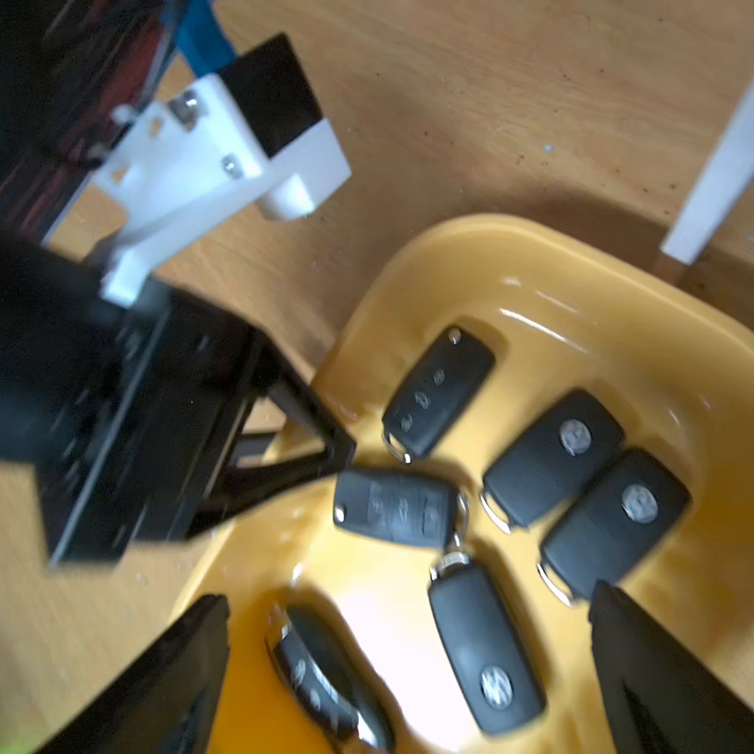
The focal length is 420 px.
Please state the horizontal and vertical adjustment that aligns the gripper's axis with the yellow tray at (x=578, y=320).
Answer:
right: 3.3 in and up: 0.8 in
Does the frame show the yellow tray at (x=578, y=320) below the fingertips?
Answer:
no
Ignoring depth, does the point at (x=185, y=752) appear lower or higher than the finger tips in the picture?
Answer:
lower
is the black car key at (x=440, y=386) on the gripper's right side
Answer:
yes
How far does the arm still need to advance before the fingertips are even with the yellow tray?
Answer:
5.0 in
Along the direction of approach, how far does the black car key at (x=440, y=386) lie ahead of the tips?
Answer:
4.9 in
